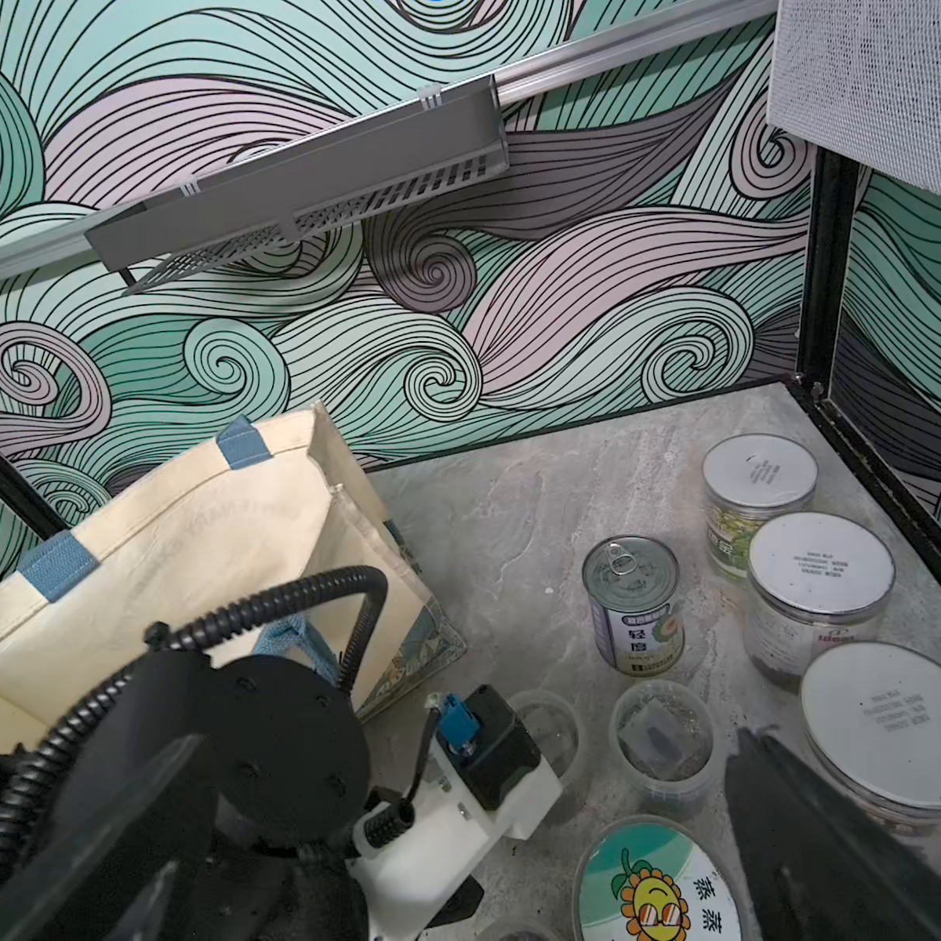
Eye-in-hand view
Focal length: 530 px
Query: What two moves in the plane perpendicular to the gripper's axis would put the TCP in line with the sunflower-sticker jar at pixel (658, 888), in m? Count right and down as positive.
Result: [0.10, 0.22]
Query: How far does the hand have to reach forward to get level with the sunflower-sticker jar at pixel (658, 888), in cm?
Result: 10
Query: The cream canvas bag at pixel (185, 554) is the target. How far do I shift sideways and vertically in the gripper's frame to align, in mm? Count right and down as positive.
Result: [-239, 176]
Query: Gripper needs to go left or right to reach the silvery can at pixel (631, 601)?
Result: right
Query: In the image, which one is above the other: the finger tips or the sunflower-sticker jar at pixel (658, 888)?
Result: The finger tips
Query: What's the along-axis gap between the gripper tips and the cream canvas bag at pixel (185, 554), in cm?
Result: 31
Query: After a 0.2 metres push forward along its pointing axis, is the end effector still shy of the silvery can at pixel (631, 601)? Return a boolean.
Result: True
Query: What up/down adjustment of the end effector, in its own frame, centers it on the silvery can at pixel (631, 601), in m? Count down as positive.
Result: 0.18
